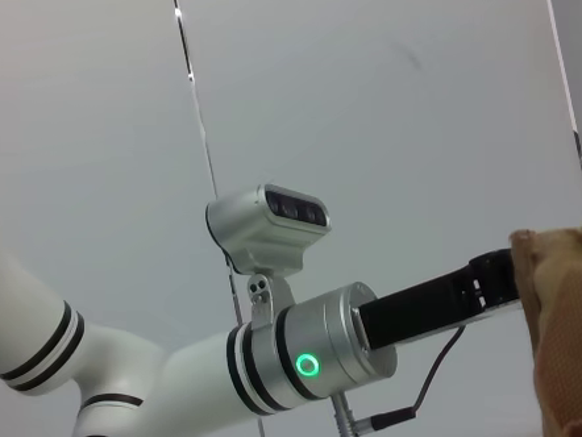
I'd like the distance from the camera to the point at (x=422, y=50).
34.1 in

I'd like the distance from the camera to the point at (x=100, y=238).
32.0 in

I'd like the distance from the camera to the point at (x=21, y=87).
31.8 in

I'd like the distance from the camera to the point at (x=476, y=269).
17.9 in

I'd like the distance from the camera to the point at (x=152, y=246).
32.3 in

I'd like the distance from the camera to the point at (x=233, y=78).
33.0 in

